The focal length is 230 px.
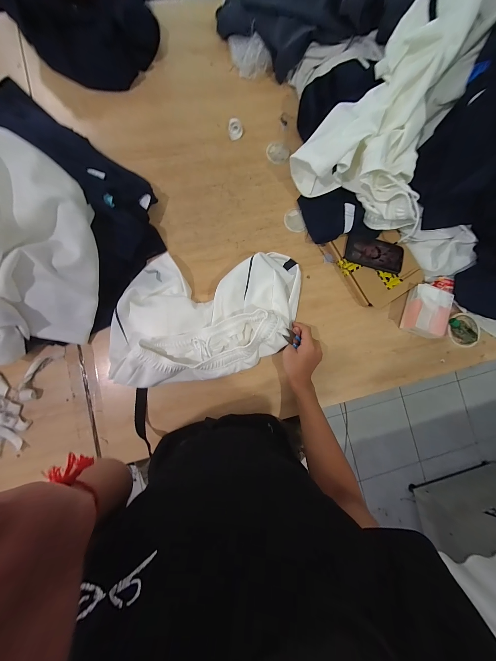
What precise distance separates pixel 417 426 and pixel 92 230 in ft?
6.279

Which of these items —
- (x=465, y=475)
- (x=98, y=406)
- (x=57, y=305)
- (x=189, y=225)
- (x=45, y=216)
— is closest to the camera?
(x=45, y=216)

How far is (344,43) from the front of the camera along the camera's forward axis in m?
0.591

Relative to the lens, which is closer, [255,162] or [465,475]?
[255,162]

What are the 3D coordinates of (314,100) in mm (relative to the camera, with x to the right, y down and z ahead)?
(165, -571, 574)

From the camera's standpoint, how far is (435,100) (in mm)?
494

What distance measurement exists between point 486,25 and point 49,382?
118.2cm

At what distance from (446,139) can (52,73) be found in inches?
38.62

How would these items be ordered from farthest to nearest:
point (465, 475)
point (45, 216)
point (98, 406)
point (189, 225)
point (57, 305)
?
point (465, 475)
point (189, 225)
point (98, 406)
point (57, 305)
point (45, 216)

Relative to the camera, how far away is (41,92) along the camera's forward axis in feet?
1.979

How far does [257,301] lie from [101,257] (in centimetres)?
35.1

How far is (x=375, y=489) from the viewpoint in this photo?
1419 mm

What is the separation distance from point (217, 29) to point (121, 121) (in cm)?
38.9

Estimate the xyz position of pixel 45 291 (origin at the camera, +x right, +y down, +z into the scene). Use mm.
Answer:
(-407, -79, 465)

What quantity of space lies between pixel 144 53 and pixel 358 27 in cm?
55.0

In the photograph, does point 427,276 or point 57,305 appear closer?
point 57,305

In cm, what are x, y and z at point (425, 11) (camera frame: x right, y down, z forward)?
(35.4, -63.7, 46.0)

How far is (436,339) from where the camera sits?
630 millimetres

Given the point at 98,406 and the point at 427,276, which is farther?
the point at 427,276

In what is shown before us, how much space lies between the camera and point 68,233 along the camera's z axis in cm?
44.3

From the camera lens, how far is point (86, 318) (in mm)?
525

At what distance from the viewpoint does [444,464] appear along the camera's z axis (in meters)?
1.458

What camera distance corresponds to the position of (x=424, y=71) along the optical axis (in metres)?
0.454
